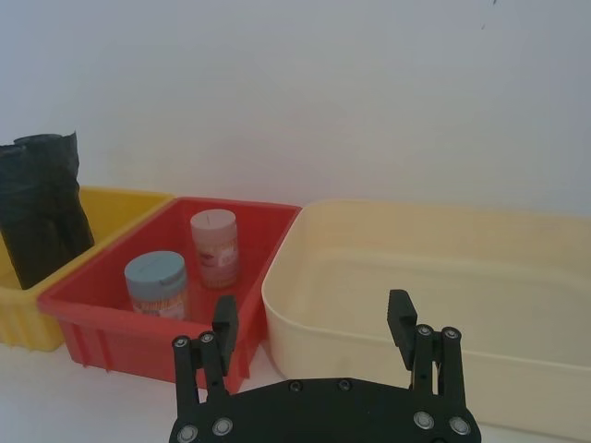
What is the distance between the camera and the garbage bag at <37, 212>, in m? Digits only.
0.398

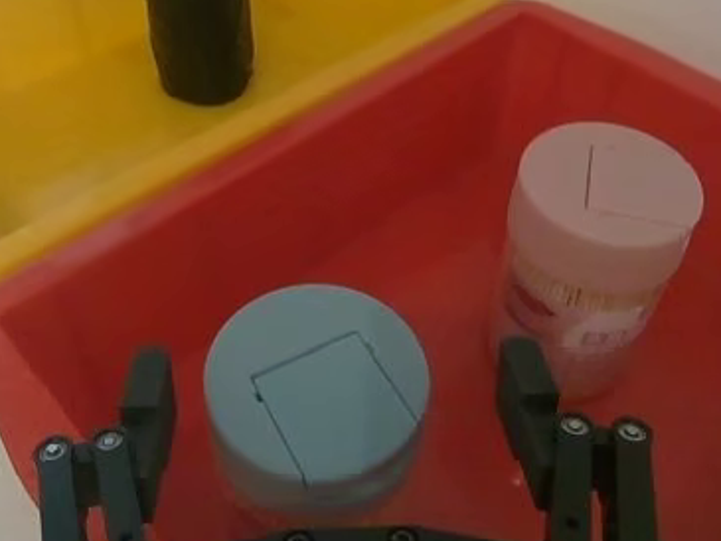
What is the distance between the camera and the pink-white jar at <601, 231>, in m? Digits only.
0.210

